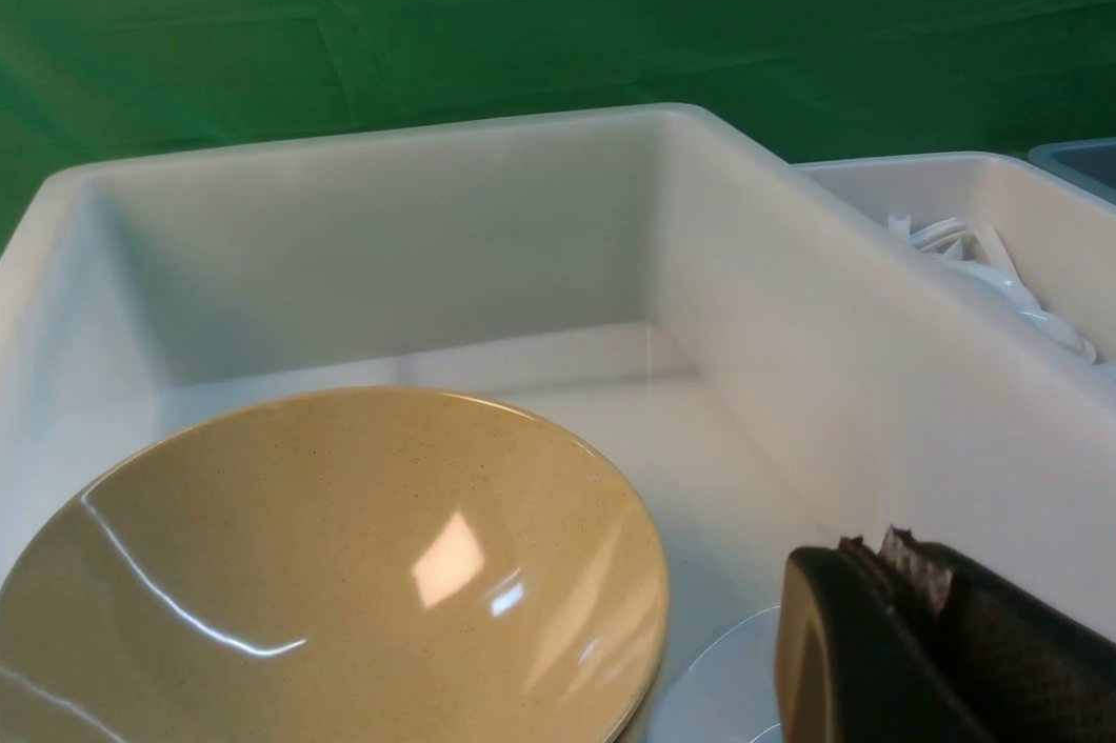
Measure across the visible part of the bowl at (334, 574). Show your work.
True size ≈ 22.8 cm
Opposite edges: (16, 565), (665, 565)
Apparent size = 665 − 16 = 649 px
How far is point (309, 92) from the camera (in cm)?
60.5
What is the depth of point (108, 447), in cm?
48.4
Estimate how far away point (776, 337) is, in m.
0.505
